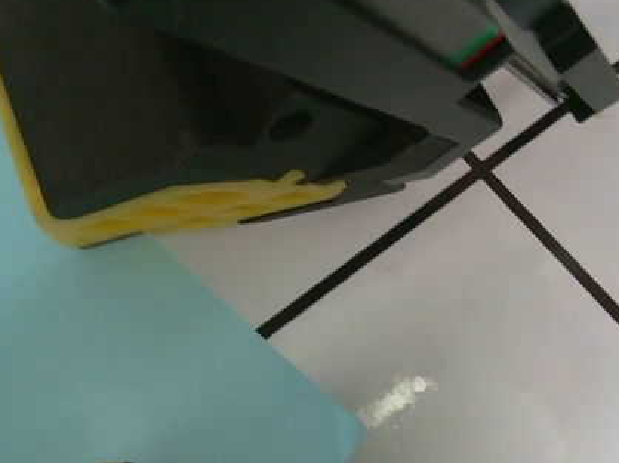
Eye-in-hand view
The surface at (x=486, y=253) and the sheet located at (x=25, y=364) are 12 centimetres apart.
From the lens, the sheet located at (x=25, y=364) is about 15 centimetres away.
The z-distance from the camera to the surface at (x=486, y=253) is 16 centimetres.
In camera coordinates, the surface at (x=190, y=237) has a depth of 16 centimetres.
